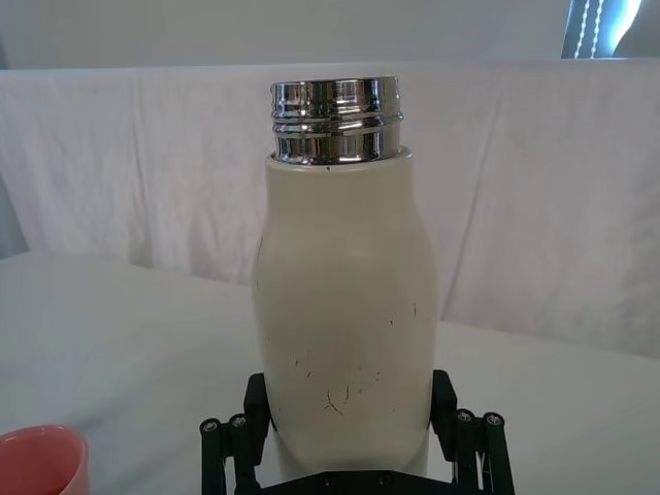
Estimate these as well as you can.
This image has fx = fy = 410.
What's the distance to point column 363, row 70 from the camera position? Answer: 51.5 cm
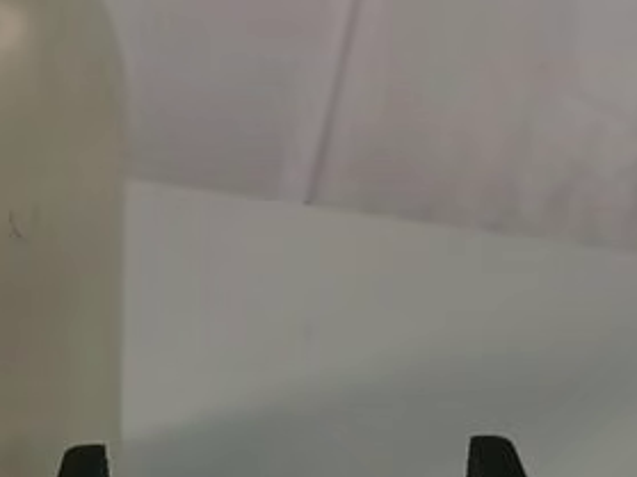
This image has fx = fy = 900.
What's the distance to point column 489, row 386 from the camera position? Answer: 41.0 cm
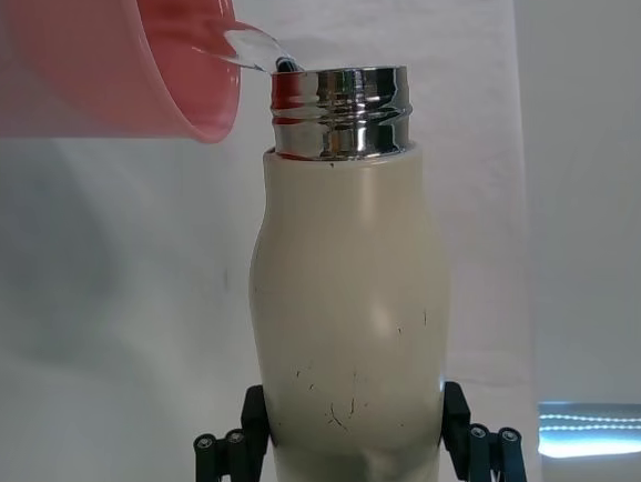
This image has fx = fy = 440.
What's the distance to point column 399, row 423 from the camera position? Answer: 13.8 cm
